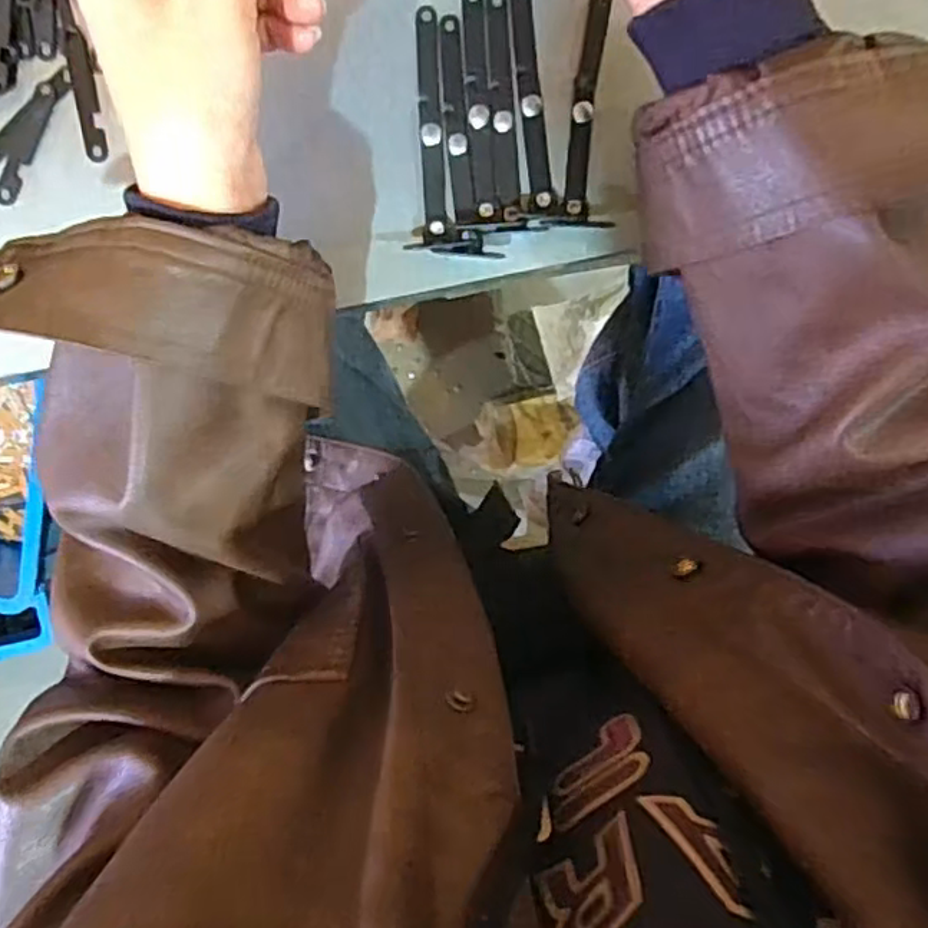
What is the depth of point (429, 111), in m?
0.327
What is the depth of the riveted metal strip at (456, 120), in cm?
32.8
